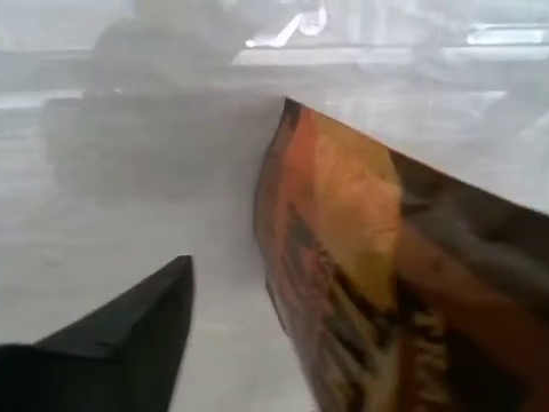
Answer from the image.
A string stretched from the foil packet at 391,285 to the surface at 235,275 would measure 103 mm.
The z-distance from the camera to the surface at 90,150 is 122 mm.
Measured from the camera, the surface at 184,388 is 174 mm away.
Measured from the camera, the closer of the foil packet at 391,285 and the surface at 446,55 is the foil packet at 391,285.
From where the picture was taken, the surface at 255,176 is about 140 mm away.
